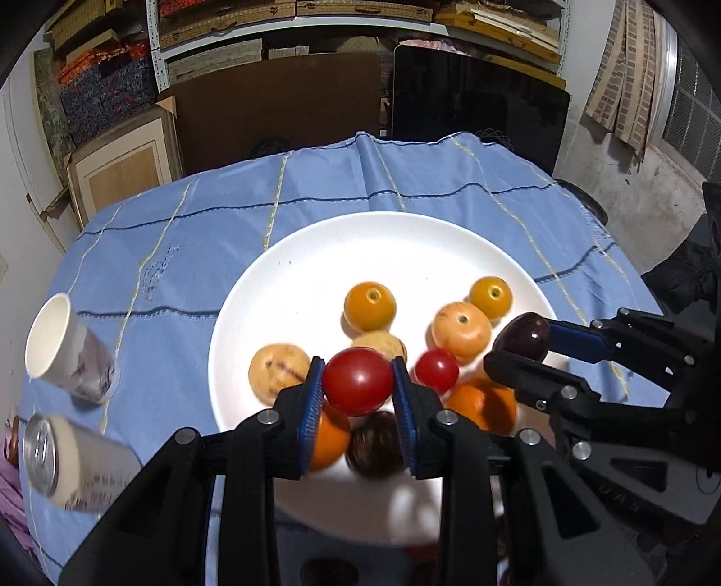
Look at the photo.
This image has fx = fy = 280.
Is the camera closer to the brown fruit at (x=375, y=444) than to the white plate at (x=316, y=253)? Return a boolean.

True

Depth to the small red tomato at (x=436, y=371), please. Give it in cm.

~15.9 cm.

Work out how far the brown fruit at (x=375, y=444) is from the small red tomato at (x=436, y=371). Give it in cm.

~5.7 cm.

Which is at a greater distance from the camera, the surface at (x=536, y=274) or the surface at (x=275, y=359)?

The surface at (x=536, y=274).

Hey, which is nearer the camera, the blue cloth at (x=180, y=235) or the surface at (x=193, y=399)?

The surface at (x=193, y=399).

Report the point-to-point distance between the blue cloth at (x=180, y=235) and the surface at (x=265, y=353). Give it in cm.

~23.8 cm.

